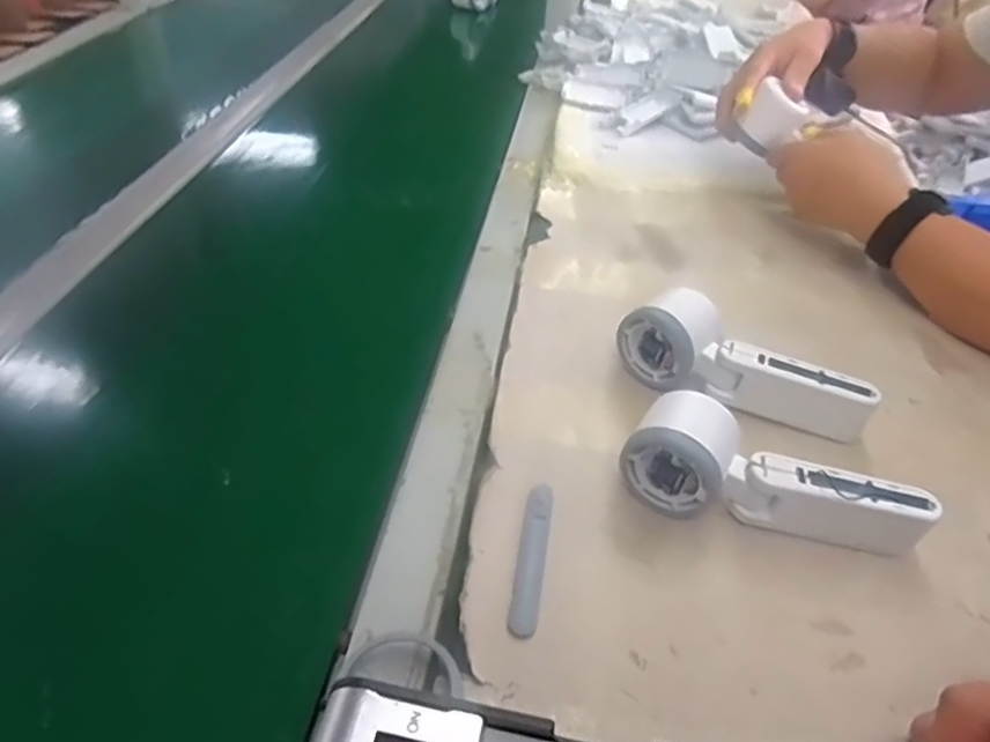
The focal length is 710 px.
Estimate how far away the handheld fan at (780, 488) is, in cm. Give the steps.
Opposite edges: (635, 431), (911, 549)
Physical size ≈ 16.9 cm
Apparent size = √((911 − 635)² + (549 − 431)²) = 300 px
Distance from the camera = focal length × physical size / apparent size = 710 × 16.9 / 300 = 40.0 cm
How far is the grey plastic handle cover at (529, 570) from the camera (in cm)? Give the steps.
Opposite edges: (543, 483), (519, 638)
Physical size ≈ 8.7 cm
Apparent size = √((543 − 519)² + (638 − 483)²) = 157 px
Distance from the camera = focal length × physical size / apparent size = 710 × 8.7 / 157 = 39.3 cm
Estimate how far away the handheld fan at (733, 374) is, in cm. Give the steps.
Opposite edges: (627, 314), (857, 438)
Physical size ≈ 17.9 cm
Apparent size = √((857 − 627)² + (438 − 314)²) = 261 px
Distance from the camera = focal length × physical size / apparent size = 710 × 17.9 / 261 = 48.7 cm
